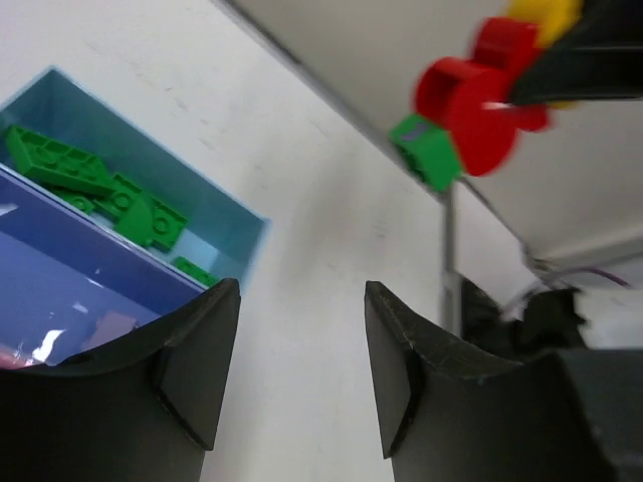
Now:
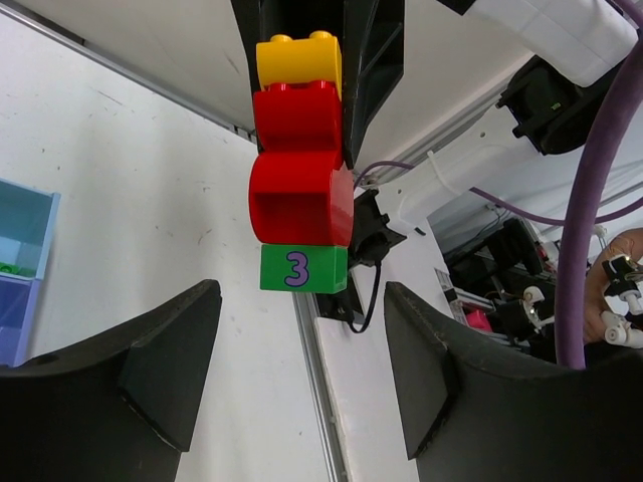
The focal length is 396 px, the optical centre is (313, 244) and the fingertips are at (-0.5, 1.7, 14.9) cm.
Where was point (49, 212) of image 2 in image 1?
[258, 235]
